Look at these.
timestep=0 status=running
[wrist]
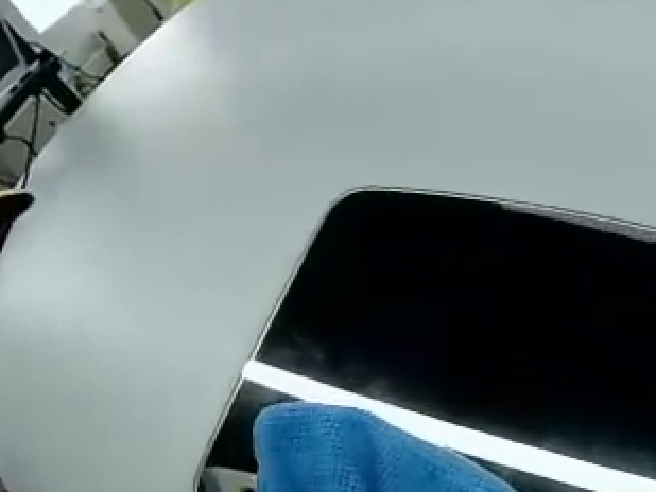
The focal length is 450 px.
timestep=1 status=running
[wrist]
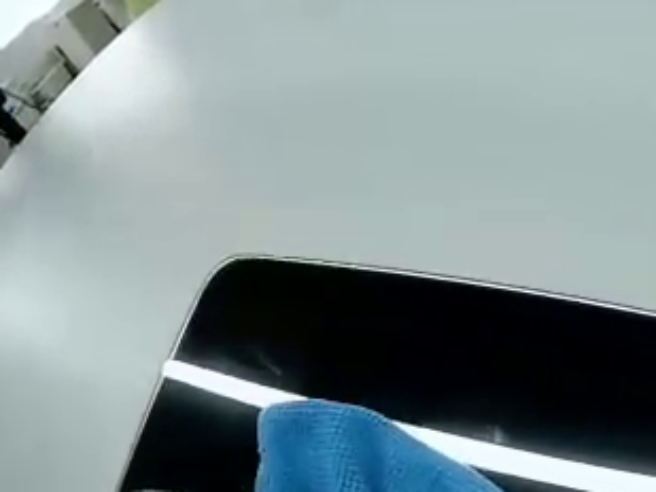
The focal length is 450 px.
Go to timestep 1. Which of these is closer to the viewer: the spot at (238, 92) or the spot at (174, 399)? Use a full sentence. Of the two, the spot at (238, 92) and the spot at (174, 399), the one nearest the camera is the spot at (174, 399).
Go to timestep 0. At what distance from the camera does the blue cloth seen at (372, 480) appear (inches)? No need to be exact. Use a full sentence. Relative to the camera, the blue cloth seen at (372, 480) sits at a depth of 4 in.
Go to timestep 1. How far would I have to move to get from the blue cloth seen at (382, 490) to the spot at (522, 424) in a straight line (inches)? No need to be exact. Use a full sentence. Between the blue cloth seen at (382, 490) and the spot at (522, 424), the distance is 2 in.
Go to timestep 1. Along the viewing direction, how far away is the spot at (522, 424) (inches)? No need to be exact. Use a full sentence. Looking through the camera, the spot at (522, 424) is about 5 in away.
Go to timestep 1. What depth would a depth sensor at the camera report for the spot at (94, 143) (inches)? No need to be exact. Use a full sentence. The spot at (94, 143) sits 16 in from the camera.
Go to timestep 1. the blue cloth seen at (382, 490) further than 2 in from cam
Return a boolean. true
